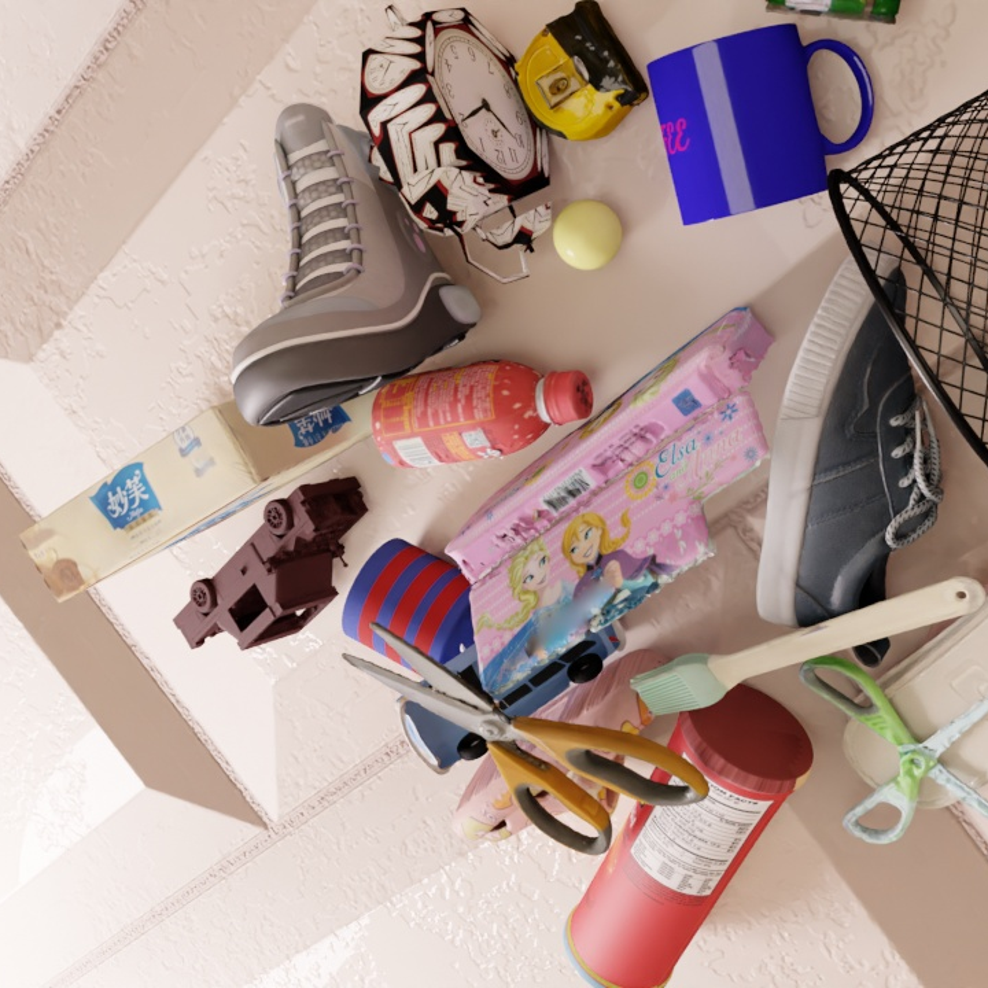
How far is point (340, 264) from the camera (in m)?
0.631
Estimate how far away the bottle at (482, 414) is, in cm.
77.9
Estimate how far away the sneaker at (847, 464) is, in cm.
67.9
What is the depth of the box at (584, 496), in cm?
71.6
